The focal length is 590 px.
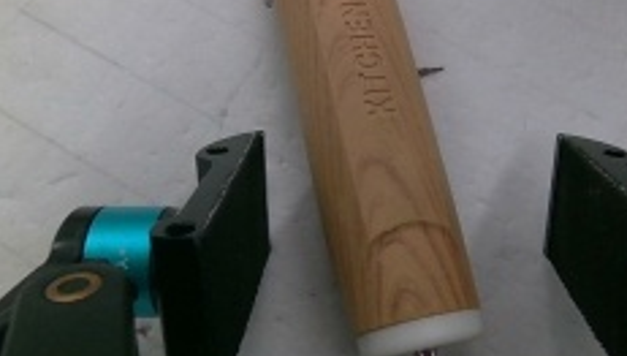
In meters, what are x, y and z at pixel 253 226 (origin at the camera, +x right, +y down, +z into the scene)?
(-0.008, 0.007, 0.087)

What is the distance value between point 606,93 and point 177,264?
0.310ft

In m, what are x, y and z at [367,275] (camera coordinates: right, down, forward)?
(0.008, 0.014, 0.088)

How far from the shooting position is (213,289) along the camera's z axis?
7.0cm

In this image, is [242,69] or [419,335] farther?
[242,69]

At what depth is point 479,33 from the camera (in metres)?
0.121

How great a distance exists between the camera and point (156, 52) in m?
0.120

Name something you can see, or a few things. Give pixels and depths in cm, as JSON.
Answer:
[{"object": "tapered light-wood utensil handle", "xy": [367, 112], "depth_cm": 9.4}]

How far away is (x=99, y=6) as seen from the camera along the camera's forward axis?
0.124 metres

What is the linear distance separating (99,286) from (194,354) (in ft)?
0.044

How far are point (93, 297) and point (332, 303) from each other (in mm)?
50

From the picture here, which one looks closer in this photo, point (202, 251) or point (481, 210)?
point (202, 251)

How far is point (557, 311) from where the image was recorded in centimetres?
10.4

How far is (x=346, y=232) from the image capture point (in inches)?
3.61

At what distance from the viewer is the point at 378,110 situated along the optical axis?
0.310ft

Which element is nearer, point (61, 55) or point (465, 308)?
point (465, 308)

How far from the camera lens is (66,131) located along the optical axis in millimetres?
115

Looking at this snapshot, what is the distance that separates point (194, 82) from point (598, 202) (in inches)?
3.05
